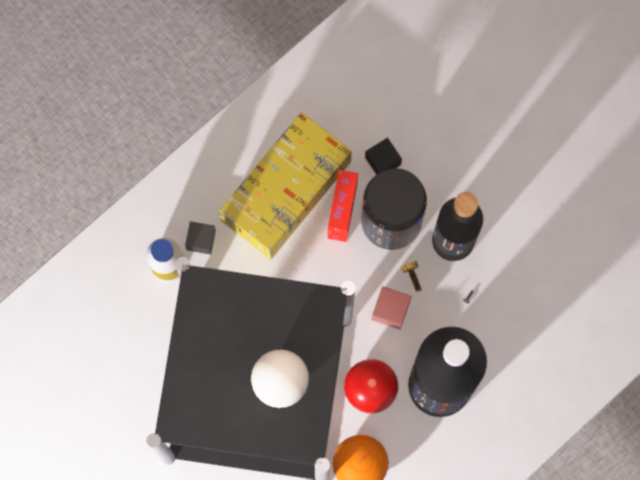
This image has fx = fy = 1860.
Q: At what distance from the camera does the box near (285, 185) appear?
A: 2.54 m
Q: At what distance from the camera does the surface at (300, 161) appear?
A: 2.55 m
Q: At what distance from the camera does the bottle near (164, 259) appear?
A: 2.48 m
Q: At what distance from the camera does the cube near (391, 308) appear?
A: 2.53 m
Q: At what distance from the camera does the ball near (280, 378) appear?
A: 2.24 m
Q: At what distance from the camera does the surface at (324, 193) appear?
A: 2.60 m
